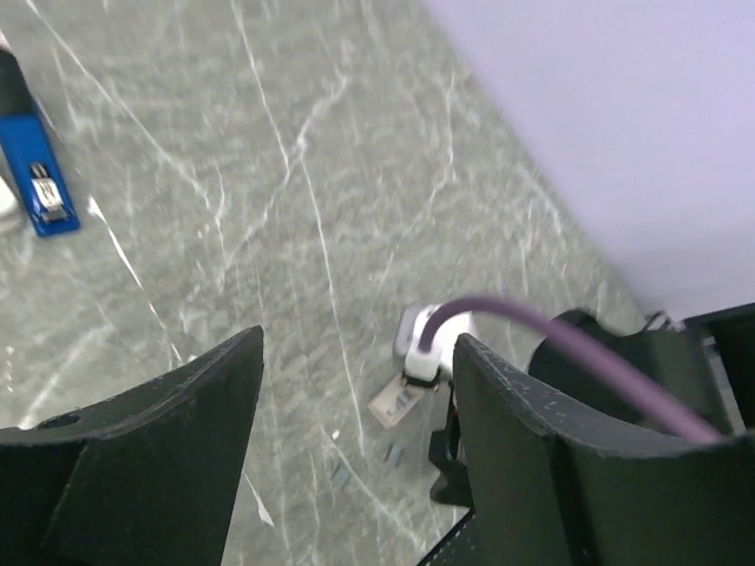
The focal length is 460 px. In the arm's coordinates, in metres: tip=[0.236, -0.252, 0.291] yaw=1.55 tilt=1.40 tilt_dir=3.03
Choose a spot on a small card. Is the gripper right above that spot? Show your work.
Small card: at (396, 400)
Spot straight below the gripper: (216, 454)
Offset right in the picture: about 0.164 m
Offset up in the picture: about 0.063 m
Picture right, in the arm's axes = (cos(yaw), sin(yaw)) = (cos(1.55), sin(1.55)) = (0.021, 1.000)
Picture up, in the arm's axes = (-sin(yaw), cos(yaw)) = (-1.000, 0.021)
Move = offset right * picture right + offset up * picture up = 0.164 * (0.021, 1.000) + 0.063 * (-1.000, 0.021) = (-0.060, 0.165) m
Goal = tip + move = (0.236, -0.252) + (-0.060, 0.165) = (0.176, -0.087) m
Distance to move = sqrt((-0.060)^2 + 0.165^2) = 0.176 m
Lined up (within 0.02 m)? 0.176 >= 0.02, so no
